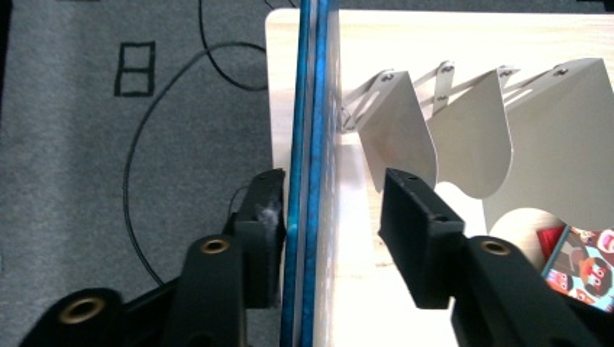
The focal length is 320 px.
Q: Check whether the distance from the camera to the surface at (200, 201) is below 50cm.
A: No
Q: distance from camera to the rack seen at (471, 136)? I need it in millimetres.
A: I'd say 288mm.
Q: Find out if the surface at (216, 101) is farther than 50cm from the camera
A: Yes
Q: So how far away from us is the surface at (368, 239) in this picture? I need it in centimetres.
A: 36.3cm.
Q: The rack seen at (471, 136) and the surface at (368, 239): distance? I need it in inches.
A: roughly 6.1in
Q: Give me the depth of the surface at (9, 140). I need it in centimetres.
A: Roughly 94.5cm from the viewpoint.
